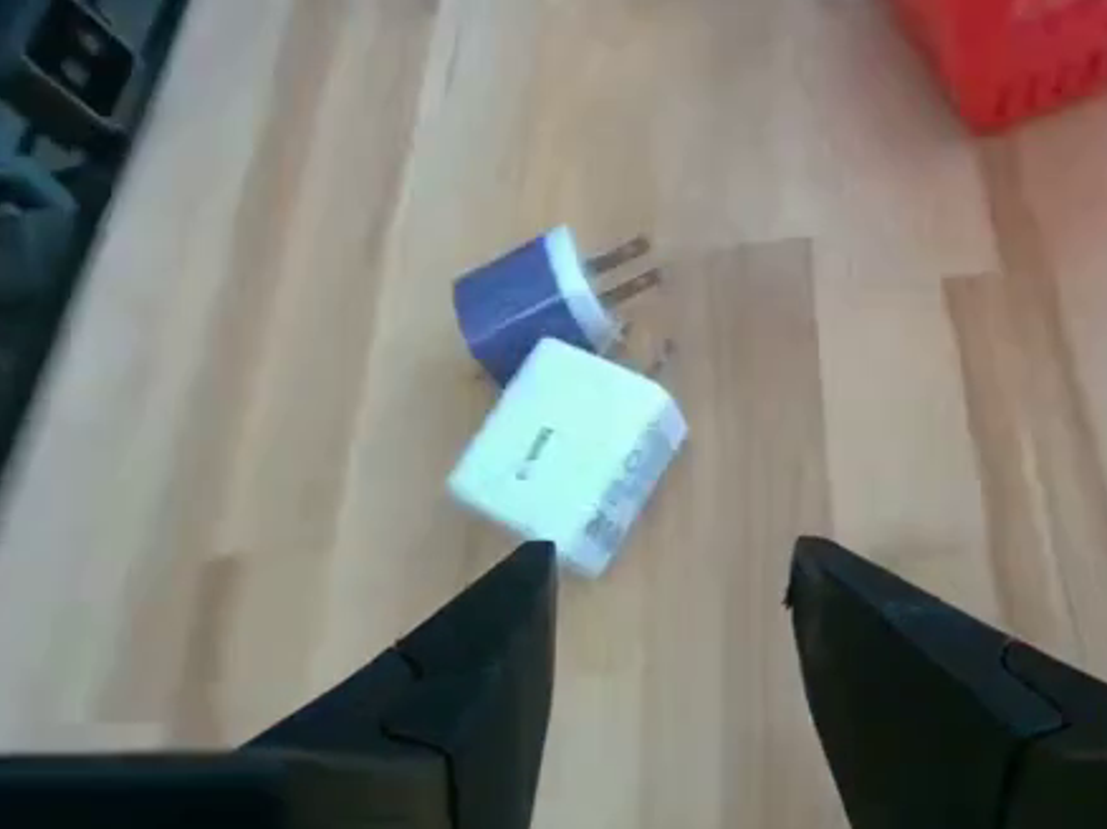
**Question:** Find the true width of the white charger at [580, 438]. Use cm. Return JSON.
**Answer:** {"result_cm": 4.2}

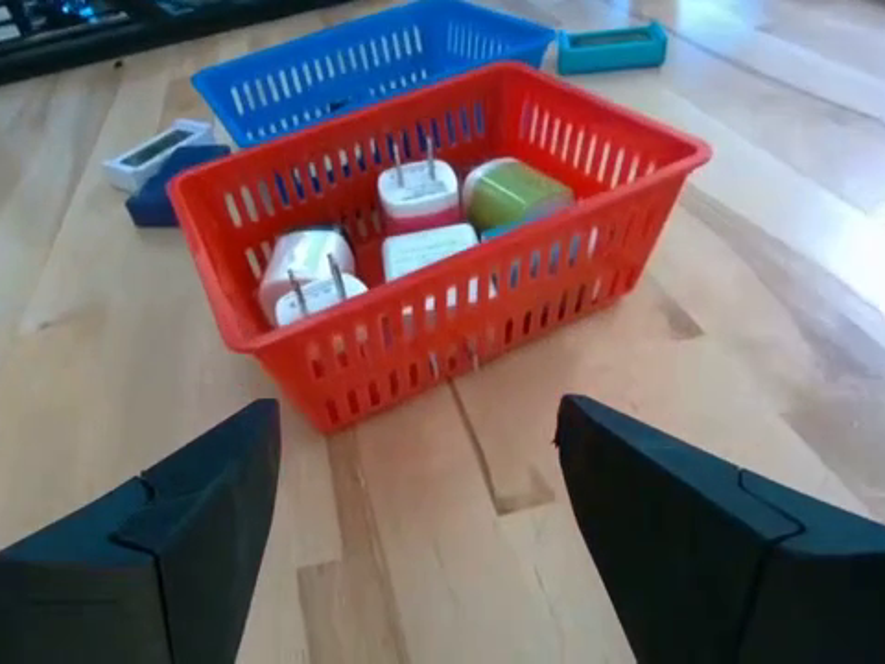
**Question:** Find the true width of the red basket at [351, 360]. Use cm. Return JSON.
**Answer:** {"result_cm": 15.1}

